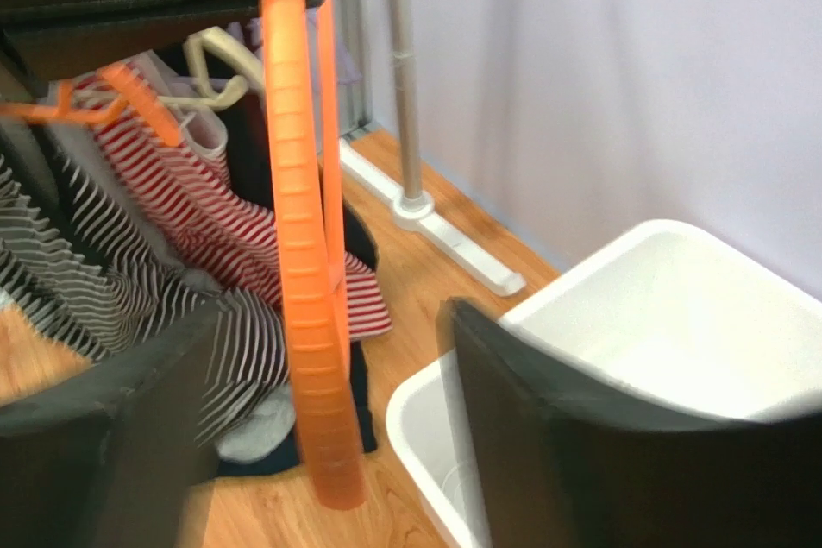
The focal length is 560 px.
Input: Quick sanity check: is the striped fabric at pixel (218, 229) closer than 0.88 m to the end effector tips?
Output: Yes.
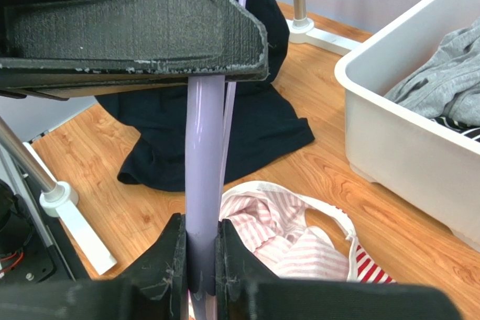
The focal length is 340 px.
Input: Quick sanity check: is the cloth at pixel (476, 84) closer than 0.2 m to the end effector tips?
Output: No.
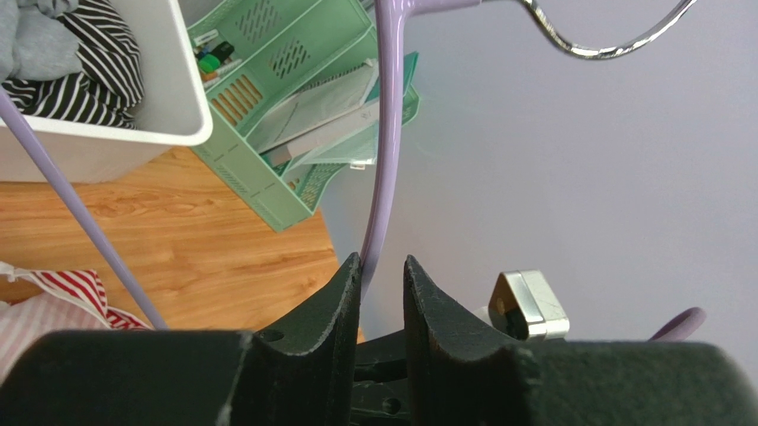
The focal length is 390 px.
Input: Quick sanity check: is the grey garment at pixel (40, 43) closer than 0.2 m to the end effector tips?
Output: No.
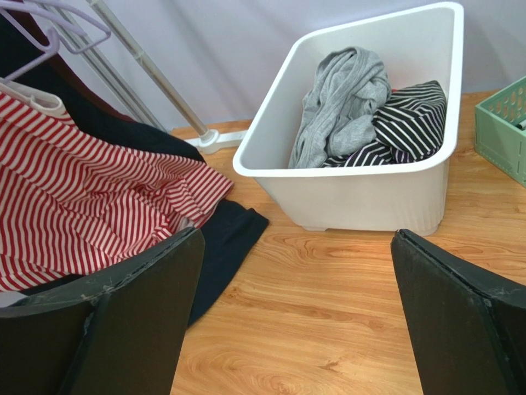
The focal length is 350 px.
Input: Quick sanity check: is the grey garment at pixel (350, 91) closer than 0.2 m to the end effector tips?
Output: No.
